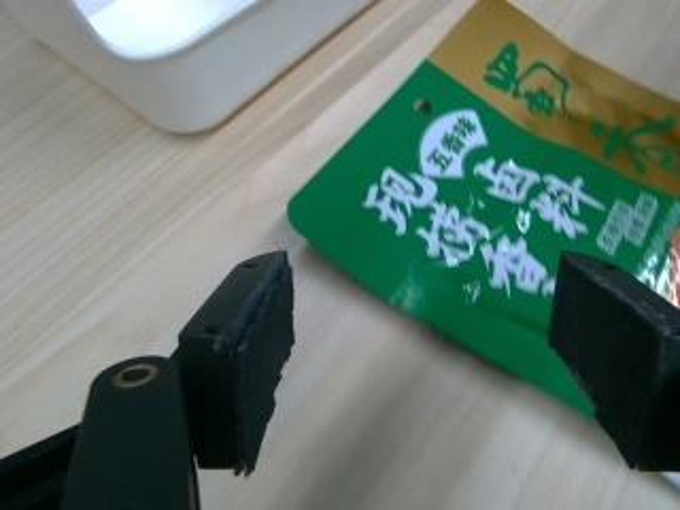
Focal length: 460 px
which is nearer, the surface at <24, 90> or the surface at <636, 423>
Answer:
the surface at <636, 423>
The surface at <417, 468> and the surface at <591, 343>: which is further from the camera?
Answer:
the surface at <417, 468>
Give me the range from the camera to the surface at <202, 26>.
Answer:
roughly 16.8 centimeters
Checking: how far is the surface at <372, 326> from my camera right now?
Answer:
roughly 17.1 centimeters
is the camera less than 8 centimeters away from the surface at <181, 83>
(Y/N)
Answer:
N
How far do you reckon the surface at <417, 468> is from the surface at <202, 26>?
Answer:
roughly 16.9 centimeters
